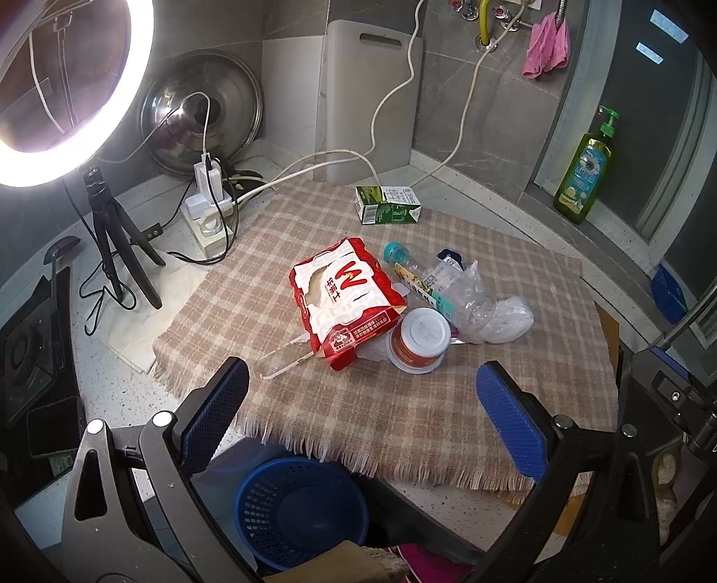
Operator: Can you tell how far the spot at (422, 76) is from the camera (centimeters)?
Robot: Around 52.3 cm.
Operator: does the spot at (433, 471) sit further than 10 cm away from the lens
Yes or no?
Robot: Yes.
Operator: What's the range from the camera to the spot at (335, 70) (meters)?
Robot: Close to 0.379 m.
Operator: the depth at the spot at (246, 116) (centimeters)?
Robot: 51.7 cm from the camera.
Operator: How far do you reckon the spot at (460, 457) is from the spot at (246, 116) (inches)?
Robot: Looks like 28.6 in.
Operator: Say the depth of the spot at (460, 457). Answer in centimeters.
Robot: About 21.7 cm.
